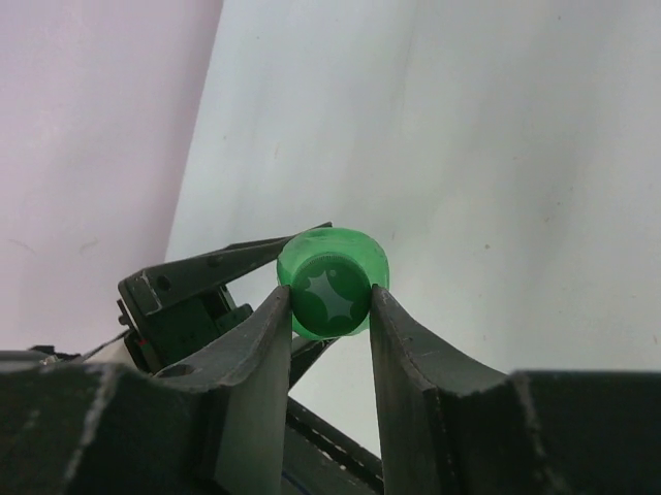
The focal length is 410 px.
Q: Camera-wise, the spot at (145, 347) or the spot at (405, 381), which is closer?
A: the spot at (405, 381)
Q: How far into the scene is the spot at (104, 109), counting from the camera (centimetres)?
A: 68.0 centimeters
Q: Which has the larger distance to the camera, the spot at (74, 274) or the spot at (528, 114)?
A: the spot at (74, 274)
